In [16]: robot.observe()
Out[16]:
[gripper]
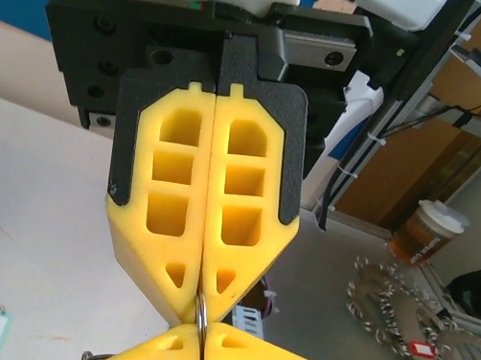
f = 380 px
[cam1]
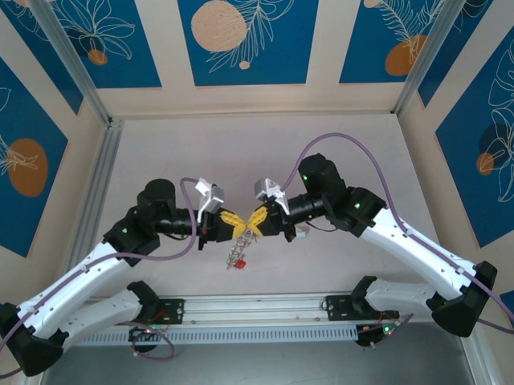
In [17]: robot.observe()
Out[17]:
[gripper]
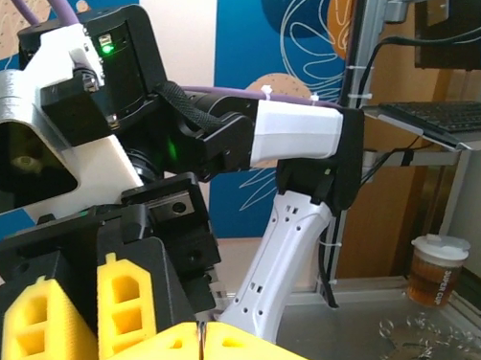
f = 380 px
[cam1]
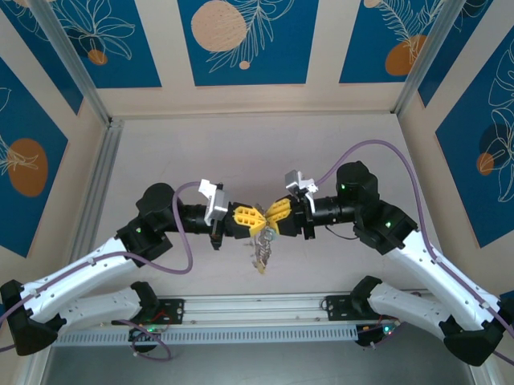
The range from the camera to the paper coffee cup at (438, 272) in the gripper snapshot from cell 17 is 28.7 inches.
